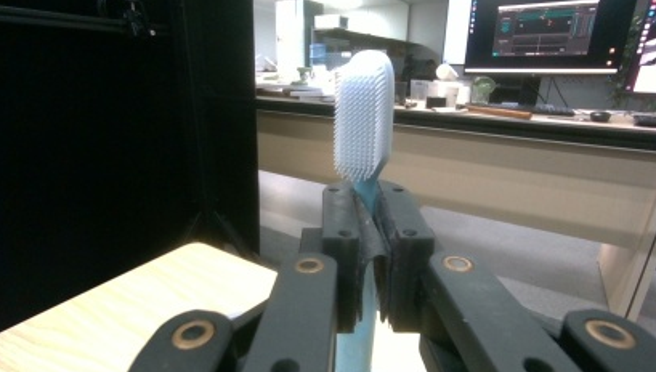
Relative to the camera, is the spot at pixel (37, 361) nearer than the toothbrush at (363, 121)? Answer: No.
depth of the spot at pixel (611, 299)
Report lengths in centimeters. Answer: Somewhere near 136.1 cm.
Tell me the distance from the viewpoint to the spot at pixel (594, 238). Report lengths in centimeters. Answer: About 120.6 cm from the camera.
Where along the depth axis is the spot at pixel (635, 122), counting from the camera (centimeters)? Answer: 109.4 cm, roughly.
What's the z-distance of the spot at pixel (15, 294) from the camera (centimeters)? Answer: Close to 102.7 cm.
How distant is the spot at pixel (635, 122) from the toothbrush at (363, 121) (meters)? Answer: 1.406 m or so.
